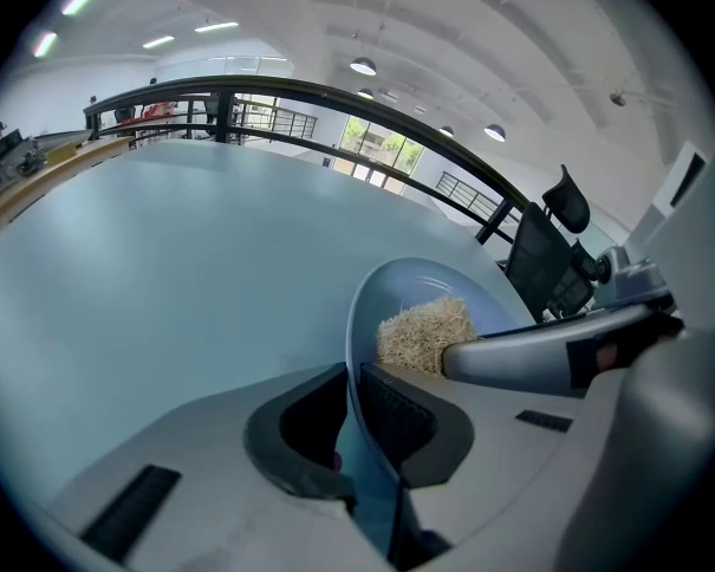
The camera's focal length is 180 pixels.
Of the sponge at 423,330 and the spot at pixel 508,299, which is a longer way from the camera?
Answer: the spot at pixel 508,299
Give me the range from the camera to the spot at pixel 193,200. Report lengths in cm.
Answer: about 17.1 centimeters
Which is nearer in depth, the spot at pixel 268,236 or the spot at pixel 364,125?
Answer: the spot at pixel 268,236
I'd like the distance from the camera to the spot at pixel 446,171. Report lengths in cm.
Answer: about 544.8 centimeters
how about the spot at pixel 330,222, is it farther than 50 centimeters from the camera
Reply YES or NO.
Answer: NO
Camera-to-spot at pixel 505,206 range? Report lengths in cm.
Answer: about 69.8 centimeters
